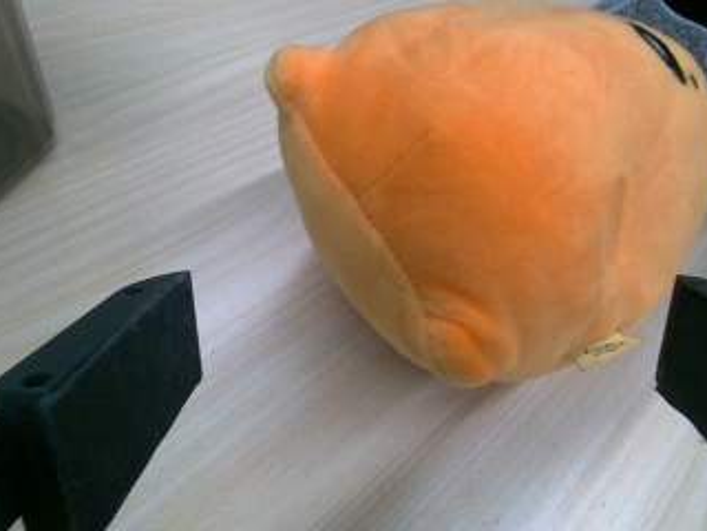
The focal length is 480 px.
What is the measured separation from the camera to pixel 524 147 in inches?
4.38

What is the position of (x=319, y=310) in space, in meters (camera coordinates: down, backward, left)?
(0.018, -0.189, 0.013)

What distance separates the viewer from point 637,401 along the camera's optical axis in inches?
7.25

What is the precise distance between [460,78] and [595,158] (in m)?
0.039

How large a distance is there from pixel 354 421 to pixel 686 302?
0.113 meters

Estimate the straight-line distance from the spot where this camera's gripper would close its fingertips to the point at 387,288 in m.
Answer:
0.015

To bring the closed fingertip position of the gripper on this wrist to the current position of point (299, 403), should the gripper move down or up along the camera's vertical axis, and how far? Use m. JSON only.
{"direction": "down", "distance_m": 0.040}

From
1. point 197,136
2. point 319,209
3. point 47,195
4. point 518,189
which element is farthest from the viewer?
point 197,136

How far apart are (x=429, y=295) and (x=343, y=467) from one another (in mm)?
73

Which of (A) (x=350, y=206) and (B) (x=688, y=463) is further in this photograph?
(B) (x=688, y=463)

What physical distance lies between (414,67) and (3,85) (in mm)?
153

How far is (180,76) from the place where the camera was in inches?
10.07

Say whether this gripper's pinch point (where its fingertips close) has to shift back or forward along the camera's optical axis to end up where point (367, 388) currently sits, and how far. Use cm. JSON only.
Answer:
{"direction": "forward", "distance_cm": 6.1}

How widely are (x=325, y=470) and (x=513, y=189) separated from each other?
0.349 feet

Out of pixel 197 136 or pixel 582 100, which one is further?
pixel 197 136

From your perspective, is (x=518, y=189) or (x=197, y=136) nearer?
(x=518, y=189)

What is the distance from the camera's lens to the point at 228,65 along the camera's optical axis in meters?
0.266

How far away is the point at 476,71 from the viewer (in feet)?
0.381

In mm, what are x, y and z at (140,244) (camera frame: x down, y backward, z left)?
(-8, -195, 84)

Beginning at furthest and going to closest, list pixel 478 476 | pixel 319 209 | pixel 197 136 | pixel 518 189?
pixel 197 136 > pixel 478 476 > pixel 319 209 > pixel 518 189

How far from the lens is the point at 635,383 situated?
0.189m

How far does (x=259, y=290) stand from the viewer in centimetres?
19.0

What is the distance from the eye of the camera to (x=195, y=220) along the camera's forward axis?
20.5 centimetres

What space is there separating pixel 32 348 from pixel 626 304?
0.188 m

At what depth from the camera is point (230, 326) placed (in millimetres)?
180

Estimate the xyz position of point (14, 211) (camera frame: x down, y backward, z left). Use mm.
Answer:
(-21, -195, 132)

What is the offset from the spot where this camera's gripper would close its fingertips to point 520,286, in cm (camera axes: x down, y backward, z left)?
(-0.2, -0.2, -2.4)
